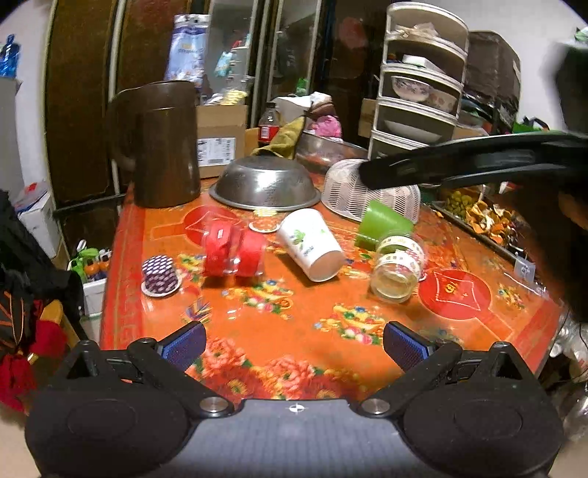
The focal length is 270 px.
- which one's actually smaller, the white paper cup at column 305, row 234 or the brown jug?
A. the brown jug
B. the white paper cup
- B.
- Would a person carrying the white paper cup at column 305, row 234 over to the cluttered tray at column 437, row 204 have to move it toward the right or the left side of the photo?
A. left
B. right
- B.
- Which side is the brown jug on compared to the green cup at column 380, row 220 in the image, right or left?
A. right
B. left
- B.
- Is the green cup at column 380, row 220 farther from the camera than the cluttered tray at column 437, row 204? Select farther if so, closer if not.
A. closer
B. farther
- A.
